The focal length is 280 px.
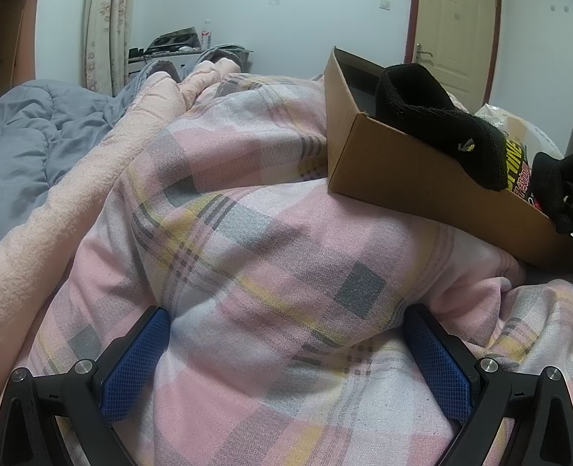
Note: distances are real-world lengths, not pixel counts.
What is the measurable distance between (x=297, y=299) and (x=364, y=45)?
84.29 inches

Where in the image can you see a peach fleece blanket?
(60, 237)

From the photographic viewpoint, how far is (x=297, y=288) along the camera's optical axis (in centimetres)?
7.9

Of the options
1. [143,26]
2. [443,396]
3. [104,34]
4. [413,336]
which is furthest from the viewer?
[143,26]

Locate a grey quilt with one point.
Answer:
(2, 157)

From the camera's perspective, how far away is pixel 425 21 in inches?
57.20

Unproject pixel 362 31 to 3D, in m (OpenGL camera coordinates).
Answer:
(0.554, 1.460, -1.560)

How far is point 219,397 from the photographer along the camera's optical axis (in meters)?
0.074

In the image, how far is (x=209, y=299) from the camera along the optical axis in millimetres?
84

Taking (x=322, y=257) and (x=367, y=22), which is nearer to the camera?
(x=322, y=257)

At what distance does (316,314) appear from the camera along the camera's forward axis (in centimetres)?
7.8

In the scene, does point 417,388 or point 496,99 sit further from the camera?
point 496,99

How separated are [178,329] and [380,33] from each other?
222.0cm

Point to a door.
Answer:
(453, 18)

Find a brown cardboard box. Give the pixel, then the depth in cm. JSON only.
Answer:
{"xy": [399, 161], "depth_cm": 8.7}

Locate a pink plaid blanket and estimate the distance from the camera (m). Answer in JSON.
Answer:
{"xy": [265, 264], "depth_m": 0.082}

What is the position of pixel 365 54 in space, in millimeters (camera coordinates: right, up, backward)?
(579, 1298, -1652)

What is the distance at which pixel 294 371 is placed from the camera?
0.251ft

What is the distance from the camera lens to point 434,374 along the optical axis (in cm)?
7.2

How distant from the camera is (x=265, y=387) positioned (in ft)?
0.248

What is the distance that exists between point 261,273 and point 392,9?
230.1 centimetres

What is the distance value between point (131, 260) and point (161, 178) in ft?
0.112
